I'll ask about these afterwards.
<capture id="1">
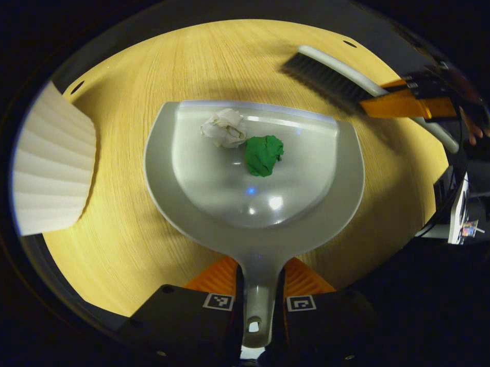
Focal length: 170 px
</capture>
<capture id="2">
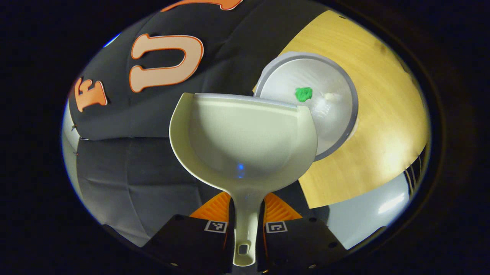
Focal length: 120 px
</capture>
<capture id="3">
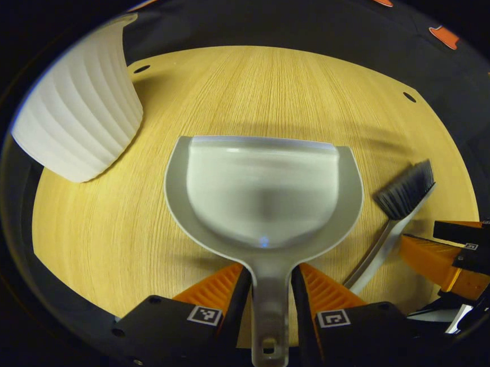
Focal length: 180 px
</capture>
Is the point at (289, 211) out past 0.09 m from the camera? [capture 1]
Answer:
yep
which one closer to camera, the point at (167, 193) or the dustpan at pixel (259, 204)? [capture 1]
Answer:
the point at (167, 193)
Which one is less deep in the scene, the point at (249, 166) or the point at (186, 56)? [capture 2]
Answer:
the point at (249, 166)
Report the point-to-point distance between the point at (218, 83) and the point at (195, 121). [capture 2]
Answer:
roughly 0.407 m
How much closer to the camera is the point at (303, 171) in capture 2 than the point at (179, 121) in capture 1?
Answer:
0.049 m
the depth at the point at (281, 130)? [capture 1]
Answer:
roughly 0.176 m
